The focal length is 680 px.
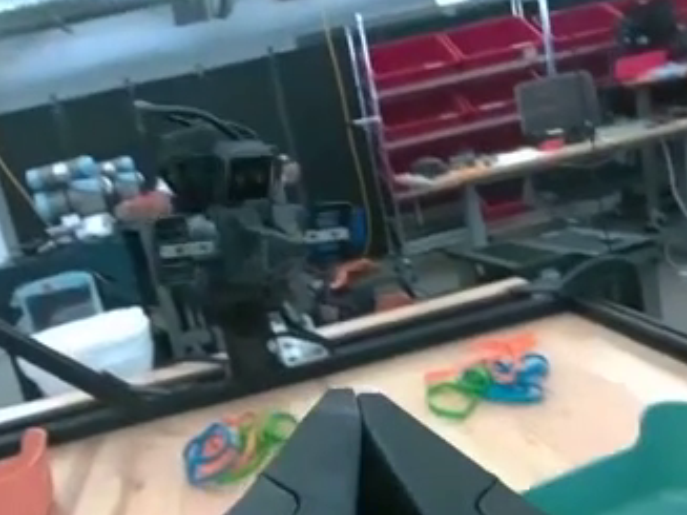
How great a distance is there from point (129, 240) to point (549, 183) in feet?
8.09

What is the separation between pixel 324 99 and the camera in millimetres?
4218

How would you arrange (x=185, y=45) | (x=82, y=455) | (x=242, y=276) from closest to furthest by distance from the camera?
(x=242, y=276)
(x=82, y=455)
(x=185, y=45)

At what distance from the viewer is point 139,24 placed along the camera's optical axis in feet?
13.93

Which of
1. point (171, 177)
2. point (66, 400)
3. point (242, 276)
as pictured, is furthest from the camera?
point (66, 400)

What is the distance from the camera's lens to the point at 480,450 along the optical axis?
1.700 feet

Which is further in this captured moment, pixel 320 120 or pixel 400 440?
pixel 320 120

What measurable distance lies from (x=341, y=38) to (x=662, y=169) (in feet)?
6.64

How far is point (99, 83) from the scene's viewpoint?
4.23 m

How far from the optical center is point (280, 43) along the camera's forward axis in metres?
4.32

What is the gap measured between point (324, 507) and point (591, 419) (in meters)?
0.52

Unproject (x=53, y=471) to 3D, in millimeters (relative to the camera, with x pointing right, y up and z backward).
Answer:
(-288, -212, -643)

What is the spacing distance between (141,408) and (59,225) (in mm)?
2241

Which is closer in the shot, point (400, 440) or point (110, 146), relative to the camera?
point (400, 440)

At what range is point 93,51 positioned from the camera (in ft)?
13.87

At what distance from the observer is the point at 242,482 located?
547 millimetres

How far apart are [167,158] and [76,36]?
4115 millimetres

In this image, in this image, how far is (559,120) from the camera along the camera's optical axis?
3.64m

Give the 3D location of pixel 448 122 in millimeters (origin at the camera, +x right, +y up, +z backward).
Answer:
(608, 784, -4123)

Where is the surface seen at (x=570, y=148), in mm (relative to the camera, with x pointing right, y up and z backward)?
(1128, 540, -3535)

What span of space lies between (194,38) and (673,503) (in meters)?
4.30

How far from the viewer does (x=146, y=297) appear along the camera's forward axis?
259.5 cm

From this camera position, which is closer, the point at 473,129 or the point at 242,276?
the point at 242,276
